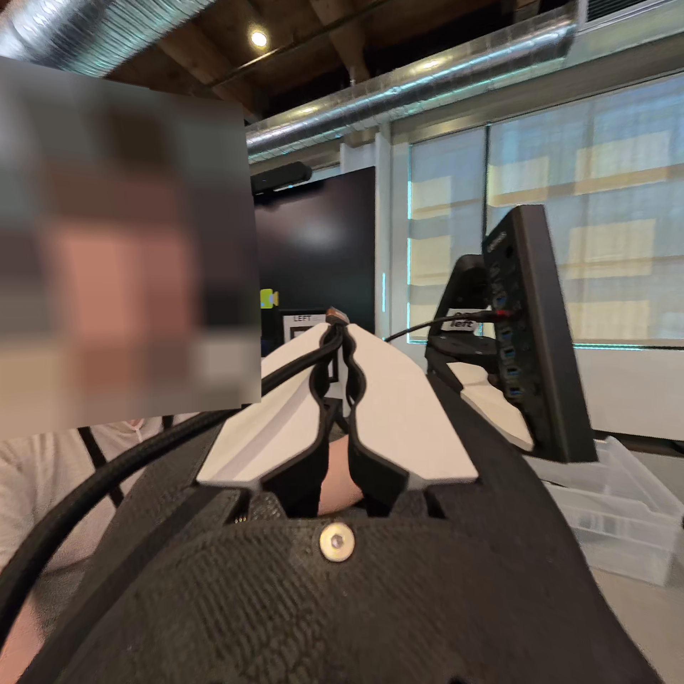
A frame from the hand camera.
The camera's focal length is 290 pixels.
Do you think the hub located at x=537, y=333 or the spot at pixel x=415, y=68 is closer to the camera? The hub located at x=537, y=333
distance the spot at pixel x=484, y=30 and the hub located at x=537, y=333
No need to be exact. 11 ft
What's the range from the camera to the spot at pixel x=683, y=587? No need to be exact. 1 ft
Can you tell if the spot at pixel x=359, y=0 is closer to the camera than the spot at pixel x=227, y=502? No
